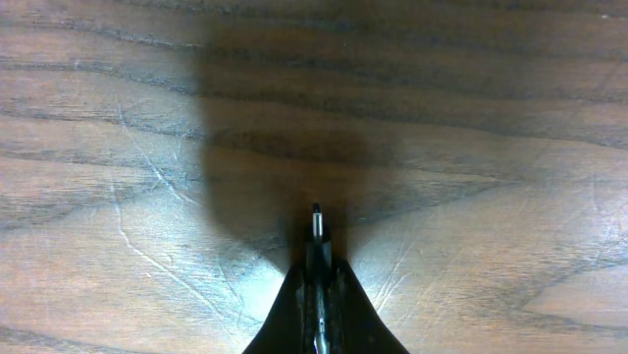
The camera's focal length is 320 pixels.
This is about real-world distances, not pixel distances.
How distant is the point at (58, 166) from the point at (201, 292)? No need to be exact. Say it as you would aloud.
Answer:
Five centimetres.
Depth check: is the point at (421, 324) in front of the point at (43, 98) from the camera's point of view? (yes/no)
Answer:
No.
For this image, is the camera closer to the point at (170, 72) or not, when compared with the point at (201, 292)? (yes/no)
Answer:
Yes.
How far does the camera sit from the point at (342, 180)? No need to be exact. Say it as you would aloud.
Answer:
Eight centimetres.
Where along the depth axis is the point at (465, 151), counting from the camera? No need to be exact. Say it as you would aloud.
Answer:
Eight centimetres.
